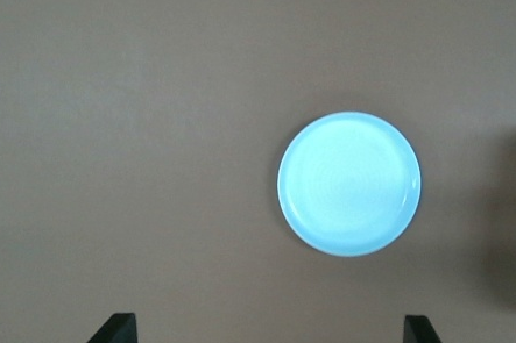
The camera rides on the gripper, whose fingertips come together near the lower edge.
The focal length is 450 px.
the light blue plate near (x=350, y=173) alignment move from the tool axis = right 8 cm, up 2 cm
